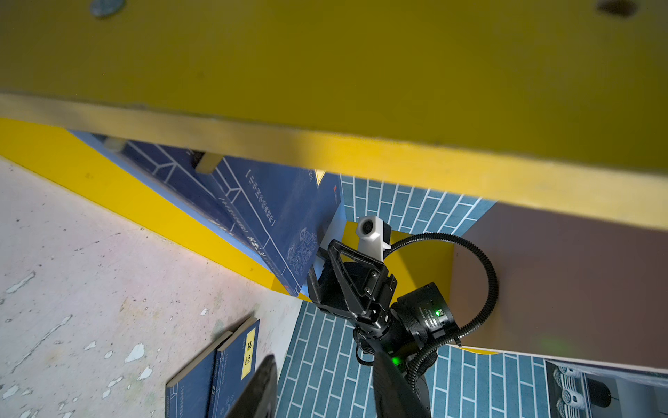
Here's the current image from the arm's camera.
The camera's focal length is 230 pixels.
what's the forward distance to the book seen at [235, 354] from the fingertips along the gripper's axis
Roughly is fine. 9 in
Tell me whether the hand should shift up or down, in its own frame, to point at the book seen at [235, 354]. down
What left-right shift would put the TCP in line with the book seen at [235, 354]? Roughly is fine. 6 in left
